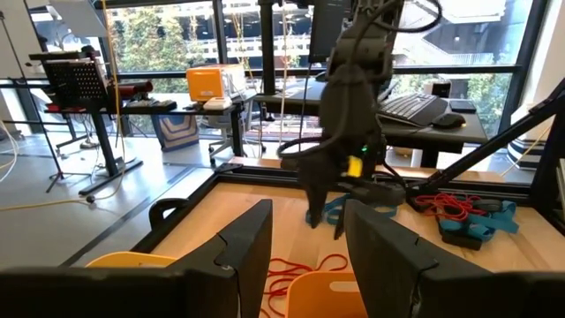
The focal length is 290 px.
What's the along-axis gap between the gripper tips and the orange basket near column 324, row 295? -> Roughly 16.4 cm
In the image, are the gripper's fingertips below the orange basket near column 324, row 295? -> No
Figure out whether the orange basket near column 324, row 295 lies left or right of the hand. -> Right
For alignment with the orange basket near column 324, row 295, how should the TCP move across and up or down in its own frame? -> 3.5 cm right; 20.5 cm down
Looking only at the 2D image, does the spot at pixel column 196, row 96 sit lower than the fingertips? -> No
